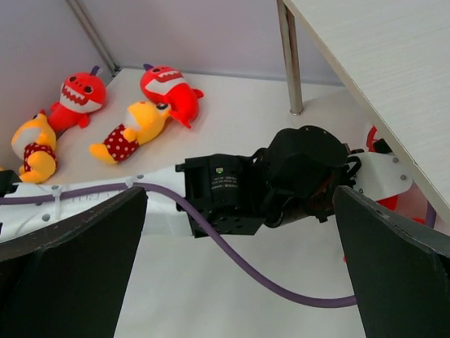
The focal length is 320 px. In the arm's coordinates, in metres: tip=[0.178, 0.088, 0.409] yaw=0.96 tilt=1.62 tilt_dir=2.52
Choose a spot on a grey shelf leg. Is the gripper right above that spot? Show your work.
Grey shelf leg: pixel (287, 23)
Spot straight below the gripper: (258, 247)
Offset right in the picture ≈ 0.048 m
Offset up in the picture ≈ 0.406 m
Picture right, in the arm's axes = (cos(yaw), sin(yaw)) = (cos(0.96), sin(0.96)) = (0.574, 0.819)
Picture up, in the arm's axes = (-sin(yaw), cos(yaw)) = (-0.819, 0.574)
Move = offset right × picture right + offset up × picture up = 0.048 × (0.574, 0.819) + 0.406 × (-0.819, 0.574) = (-0.305, 0.272) m
Goal = tip + move = (0.178, 0.088) + (-0.305, 0.272) = (-0.127, 0.360) m
Length of the move = √((-0.305)² + 0.272²) = 0.409 m
Lined up (within 0.02 m)? 0.409 ≥ 0.02, so no
